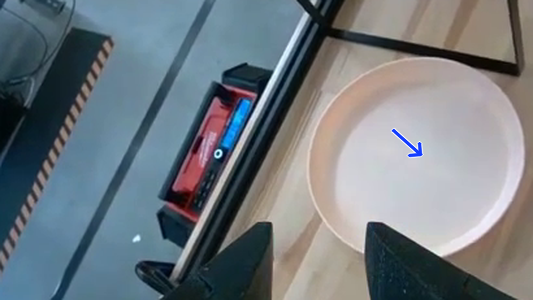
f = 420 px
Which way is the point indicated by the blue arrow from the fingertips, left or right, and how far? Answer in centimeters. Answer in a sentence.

To line the gripper up with the point indicated by the blue arrow, it needs to move 11.0 centimeters right.

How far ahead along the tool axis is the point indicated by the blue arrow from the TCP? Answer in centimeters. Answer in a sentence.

The approach-axis offset between the TCP and the point indicated by the blue arrow is 26.5 centimeters.

